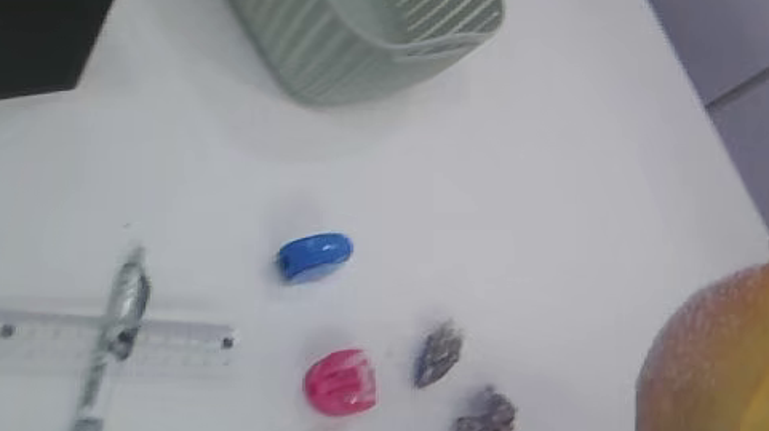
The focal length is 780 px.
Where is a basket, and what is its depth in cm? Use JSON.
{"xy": [350, 29], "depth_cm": 44.2}
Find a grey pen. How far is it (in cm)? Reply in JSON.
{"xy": [130, 291], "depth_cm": 40.6}
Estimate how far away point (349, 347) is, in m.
0.484
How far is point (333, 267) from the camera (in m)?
0.468
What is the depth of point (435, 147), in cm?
58.1
